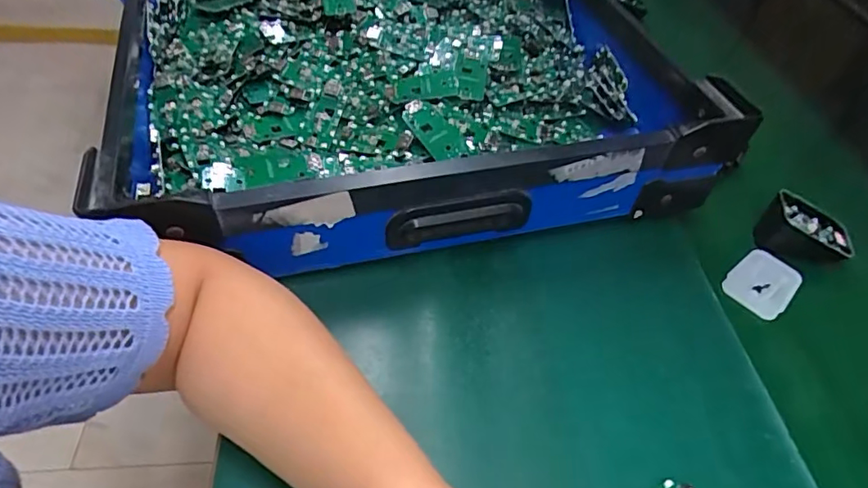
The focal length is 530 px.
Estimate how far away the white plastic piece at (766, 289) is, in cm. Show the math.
Edges: (733, 267), (788, 305)
Real size ~ 5.5 cm
Size in pixels = sqrt((788 - 733)**2 + (305 - 267)**2) = 67 px
Distance = focal length * real size / size in pixels = 530 * 5.5 / 67 = 43.5 cm
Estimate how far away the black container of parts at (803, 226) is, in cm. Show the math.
Edges: (763, 212), (853, 256)
Real size ~ 8.5 cm
Size in pixels = sqrt((853 - 763)**2 + (256 - 212)**2) = 100 px
Distance = focal length * real size / size in pixels = 530 * 8.5 / 100 = 45.0 cm
